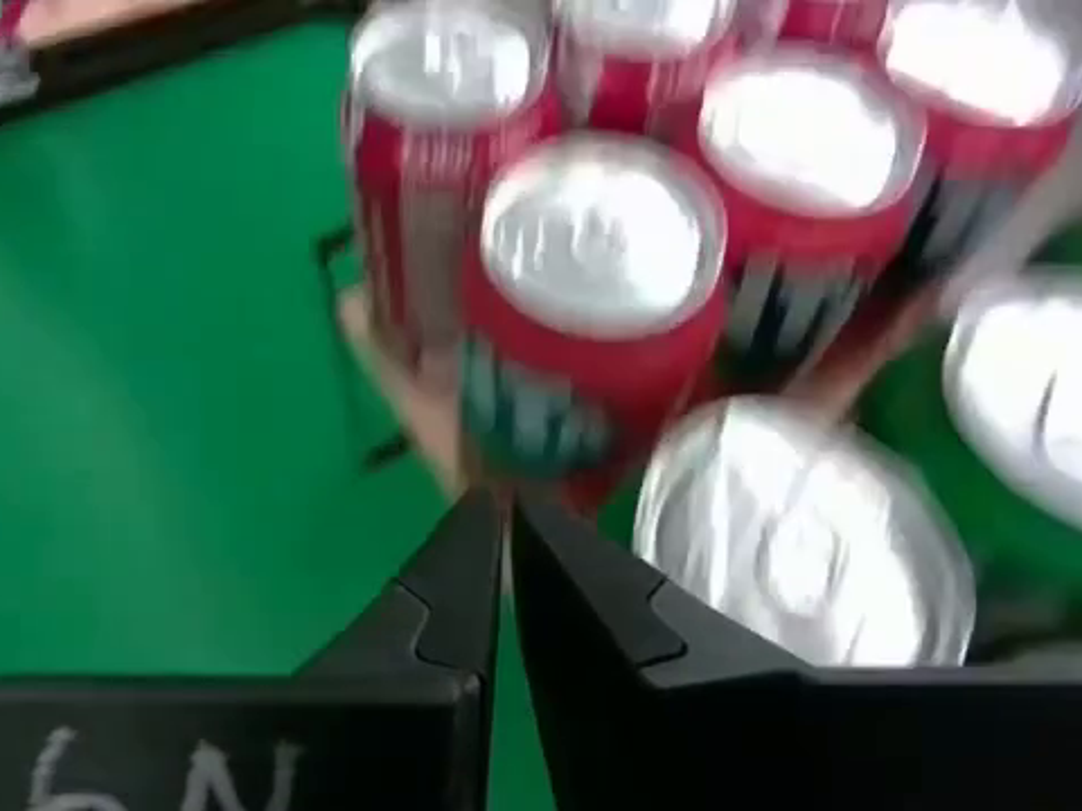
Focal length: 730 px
Prompt: If the robot finishes with the silver lid at [600, 237] and moves on to the green can at [1022, 404], is its sideways motion in the image to the left or right?
[A] left
[B] right
Response: B

Prompt: If the aim is to nudge the silver lid at [600, 237] so it ends up nearer the green can at [1022, 404], should the gripper contact the silver lid at [600, 237] on its right or left side from the camera's perspective?
[A] right
[B] left
Response: B

